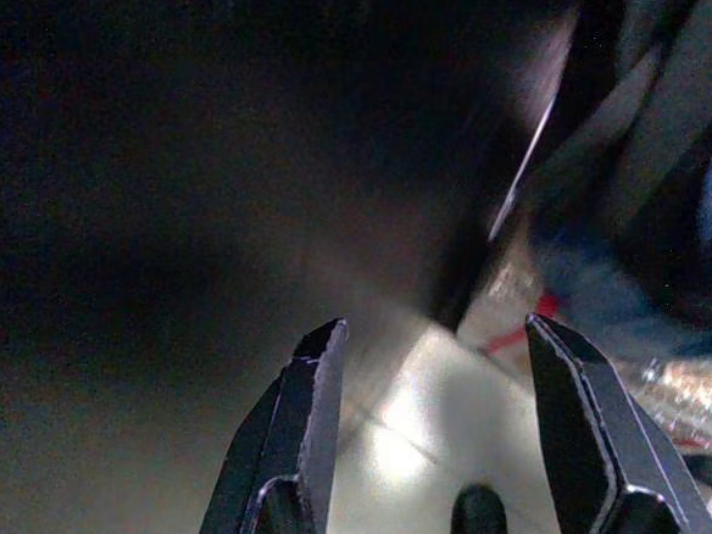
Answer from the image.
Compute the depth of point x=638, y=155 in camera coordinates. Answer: 12.7 cm
